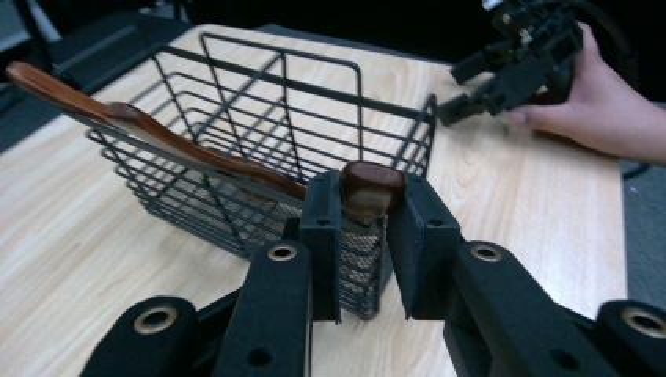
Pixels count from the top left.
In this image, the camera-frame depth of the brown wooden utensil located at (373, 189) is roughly 9.4 cm.
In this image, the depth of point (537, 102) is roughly 33.9 cm.
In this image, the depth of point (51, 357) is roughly 23.3 cm.
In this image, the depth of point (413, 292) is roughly 8.2 cm.
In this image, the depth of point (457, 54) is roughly 136.1 cm.
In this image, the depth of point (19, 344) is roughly 24.1 cm.
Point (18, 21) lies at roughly 137.5 cm from the camera.
